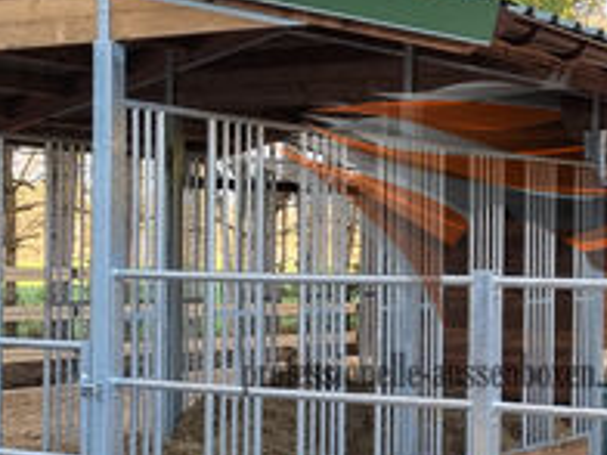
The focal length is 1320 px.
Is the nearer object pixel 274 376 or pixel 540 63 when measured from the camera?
pixel 540 63

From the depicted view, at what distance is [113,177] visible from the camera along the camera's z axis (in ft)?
15.3

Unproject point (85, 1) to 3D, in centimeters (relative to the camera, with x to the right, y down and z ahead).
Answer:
(-73, -78, 481)

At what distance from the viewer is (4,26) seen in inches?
197

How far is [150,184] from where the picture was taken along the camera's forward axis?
568 centimetres

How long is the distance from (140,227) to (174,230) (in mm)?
1962

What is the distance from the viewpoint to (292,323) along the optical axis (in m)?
14.1

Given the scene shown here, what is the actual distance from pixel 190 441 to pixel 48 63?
1.85 meters

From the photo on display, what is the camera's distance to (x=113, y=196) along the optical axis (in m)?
4.68

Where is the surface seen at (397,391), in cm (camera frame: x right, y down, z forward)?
(45, 78, 631)

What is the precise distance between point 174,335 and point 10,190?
6992 millimetres

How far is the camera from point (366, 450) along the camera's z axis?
6.68 metres

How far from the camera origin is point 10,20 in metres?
4.99

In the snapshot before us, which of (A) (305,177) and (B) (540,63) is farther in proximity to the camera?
(A) (305,177)

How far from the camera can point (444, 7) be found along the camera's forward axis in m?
4.03

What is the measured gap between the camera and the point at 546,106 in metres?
7.22

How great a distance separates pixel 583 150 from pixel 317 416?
2387 mm

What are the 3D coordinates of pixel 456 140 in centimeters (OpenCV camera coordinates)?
(80, -45, 690)

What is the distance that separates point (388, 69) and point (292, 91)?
476 millimetres

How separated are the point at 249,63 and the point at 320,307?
3.78 feet
